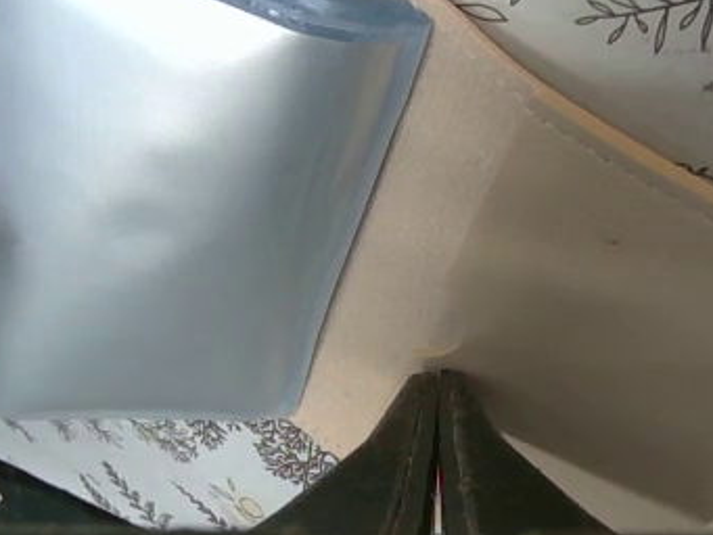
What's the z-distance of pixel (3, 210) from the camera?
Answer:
6.0 inches
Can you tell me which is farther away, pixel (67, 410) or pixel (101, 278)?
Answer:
pixel (67, 410)
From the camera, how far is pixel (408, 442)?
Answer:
4.2 inches
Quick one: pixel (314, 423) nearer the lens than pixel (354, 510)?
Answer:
no
